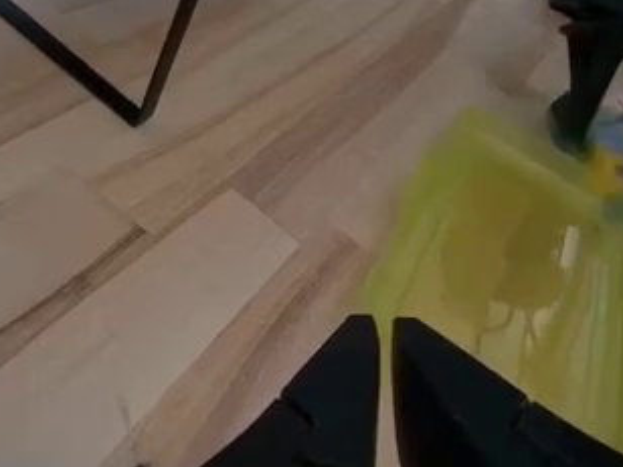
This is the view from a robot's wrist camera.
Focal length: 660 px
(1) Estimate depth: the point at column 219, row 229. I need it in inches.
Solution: 11.3
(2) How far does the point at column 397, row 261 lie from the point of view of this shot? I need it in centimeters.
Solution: 32.2
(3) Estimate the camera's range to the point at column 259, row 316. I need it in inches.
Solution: 10.5
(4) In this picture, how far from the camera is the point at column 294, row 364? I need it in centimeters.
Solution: 26.0
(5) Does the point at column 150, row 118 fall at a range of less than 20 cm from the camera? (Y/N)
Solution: N
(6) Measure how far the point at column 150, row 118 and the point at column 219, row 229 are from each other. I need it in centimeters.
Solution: 6.7
